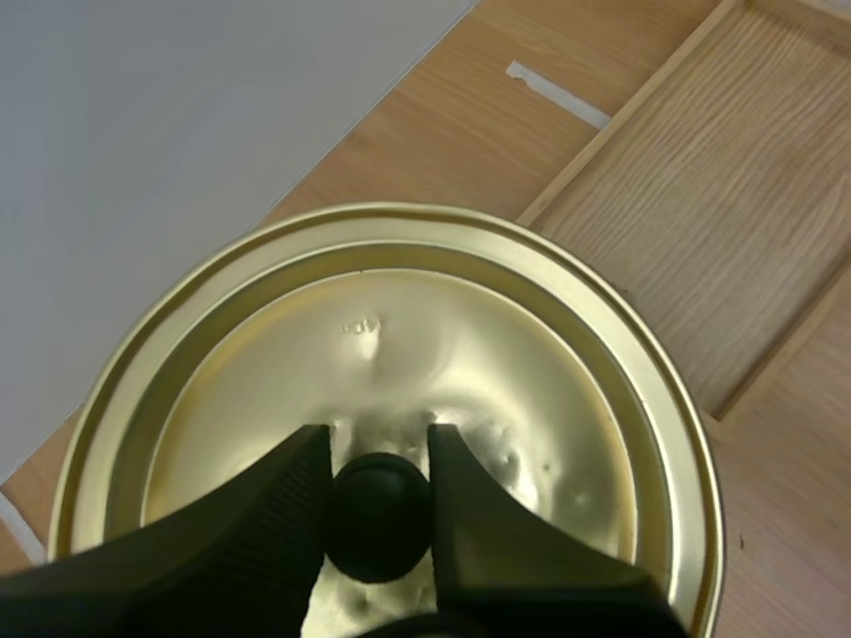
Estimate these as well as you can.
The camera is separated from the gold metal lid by 144 millimetres.
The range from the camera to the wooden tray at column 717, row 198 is 306 millimetres.
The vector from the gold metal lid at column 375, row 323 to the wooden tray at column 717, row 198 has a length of 256 millimetres.
